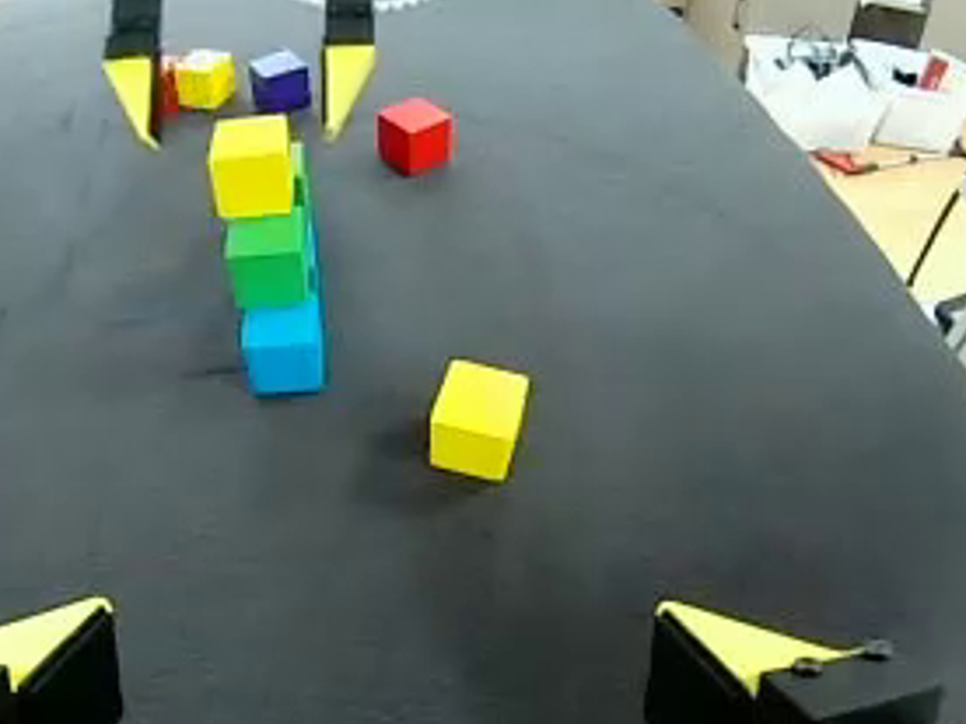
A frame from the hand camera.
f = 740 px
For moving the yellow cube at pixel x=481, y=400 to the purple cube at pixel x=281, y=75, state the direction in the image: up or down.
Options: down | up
up
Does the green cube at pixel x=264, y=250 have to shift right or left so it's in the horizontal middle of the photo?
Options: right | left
right
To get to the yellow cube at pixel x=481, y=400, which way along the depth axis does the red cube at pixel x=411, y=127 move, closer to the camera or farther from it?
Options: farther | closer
closer
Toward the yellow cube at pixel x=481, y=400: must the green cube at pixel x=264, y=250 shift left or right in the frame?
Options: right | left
right
